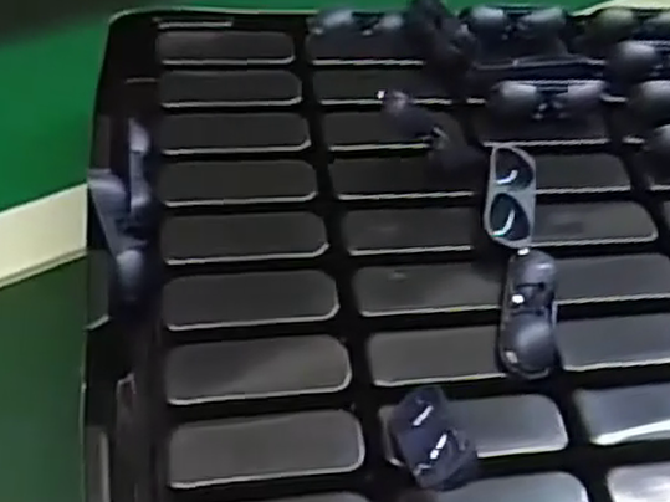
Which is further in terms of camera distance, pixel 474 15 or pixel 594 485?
pixel 474 15

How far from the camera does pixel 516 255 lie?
14.19 inches

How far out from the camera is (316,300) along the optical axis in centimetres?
34.5

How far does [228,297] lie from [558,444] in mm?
131

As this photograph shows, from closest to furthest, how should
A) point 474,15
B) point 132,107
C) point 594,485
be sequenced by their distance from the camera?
point 594,485, point 132,107, point 474,15

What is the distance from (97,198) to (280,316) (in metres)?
0.092

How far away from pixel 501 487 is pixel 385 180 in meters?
0.144

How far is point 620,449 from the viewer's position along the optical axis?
0.311m

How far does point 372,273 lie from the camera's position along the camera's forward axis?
0.360 m

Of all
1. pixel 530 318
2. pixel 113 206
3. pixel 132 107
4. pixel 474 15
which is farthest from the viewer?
pixel 474 15

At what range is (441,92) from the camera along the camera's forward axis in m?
0.444

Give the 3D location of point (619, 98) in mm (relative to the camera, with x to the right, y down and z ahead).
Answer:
(140, -75, 446)

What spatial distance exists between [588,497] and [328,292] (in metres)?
0.119

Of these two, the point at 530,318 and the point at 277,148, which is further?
the point at 277,148

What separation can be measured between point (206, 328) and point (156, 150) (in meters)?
0.100

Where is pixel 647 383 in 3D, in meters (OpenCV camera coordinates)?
(0.116, 0.049, 0.334)

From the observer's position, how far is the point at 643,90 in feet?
1.412

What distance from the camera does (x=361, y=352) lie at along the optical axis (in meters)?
0.334

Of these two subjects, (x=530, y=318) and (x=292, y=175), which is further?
(x=292, y=175)

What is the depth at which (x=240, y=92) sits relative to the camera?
426 millimetres

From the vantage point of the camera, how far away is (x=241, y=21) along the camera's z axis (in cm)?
46.5

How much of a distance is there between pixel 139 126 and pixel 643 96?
0.235 m

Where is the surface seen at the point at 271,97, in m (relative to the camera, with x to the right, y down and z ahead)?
(-0.029, -0.071, 0.426)
